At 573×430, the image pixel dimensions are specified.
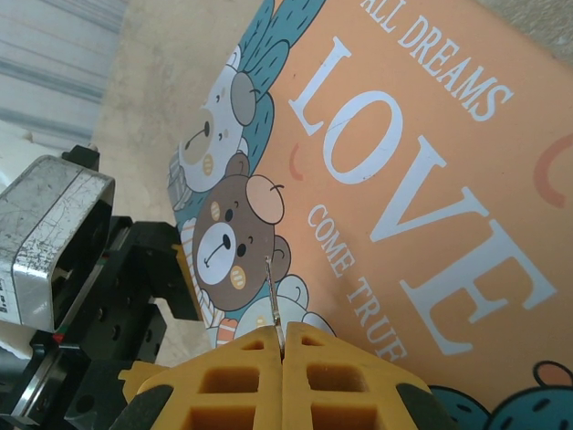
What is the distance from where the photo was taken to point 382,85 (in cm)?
9.0

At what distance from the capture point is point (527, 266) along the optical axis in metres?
0.064

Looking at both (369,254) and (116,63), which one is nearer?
(369,254)

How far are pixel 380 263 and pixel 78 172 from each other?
0.095 meters

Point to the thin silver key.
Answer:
(271, 289)

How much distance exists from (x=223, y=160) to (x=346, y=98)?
0.059 meters

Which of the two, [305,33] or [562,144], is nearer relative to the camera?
[562,144]

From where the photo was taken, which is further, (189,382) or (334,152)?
(334,152)

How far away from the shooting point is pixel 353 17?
99mm

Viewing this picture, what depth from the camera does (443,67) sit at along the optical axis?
7.9 centimetres

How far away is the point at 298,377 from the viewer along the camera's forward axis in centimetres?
6.7

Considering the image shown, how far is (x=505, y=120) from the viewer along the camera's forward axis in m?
0.069

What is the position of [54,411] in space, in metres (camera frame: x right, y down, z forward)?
(-0.086, 0.073, 0.131)

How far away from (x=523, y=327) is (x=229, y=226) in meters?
0.095

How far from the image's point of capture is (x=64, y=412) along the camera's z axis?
13.3cm

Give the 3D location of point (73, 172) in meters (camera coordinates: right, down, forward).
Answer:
(-0.067, -0.013, 0.111)

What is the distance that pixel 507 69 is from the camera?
70 mm

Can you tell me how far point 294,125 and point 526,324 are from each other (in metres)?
0.079
